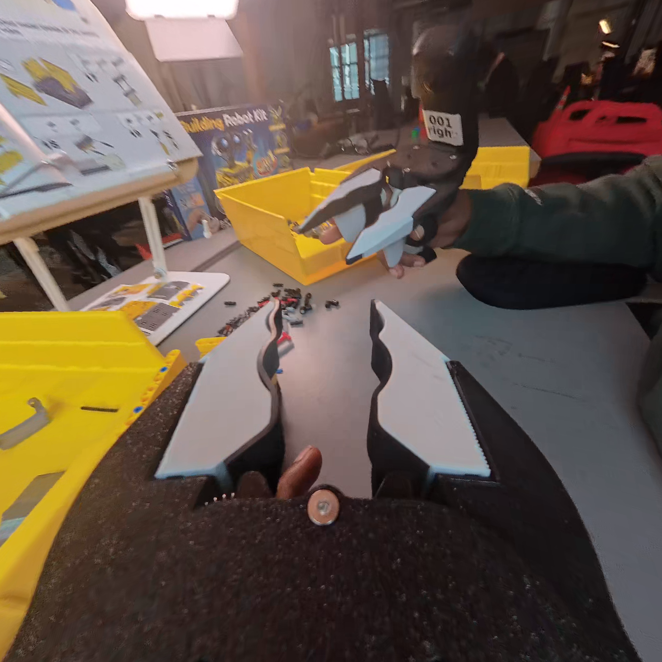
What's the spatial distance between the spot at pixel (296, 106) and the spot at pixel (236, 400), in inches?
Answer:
60.1 in
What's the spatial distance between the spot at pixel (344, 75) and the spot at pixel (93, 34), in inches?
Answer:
186.4 in
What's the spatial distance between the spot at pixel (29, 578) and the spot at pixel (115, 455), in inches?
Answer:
5.9 in
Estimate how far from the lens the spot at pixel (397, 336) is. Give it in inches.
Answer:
4.2 in
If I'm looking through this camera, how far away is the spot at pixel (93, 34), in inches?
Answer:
12.7 in
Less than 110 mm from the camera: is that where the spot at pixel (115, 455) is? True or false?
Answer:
True
